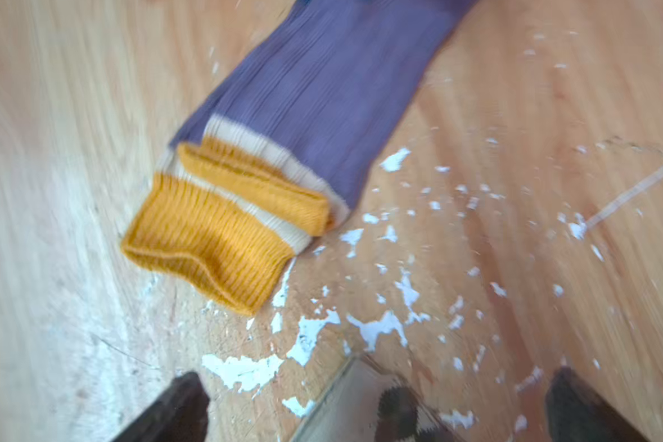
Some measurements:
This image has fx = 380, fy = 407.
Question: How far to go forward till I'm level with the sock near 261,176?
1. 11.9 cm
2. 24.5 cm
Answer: 1

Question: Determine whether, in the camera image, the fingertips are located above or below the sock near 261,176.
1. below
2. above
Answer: 1

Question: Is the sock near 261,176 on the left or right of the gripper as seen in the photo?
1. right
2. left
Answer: 2

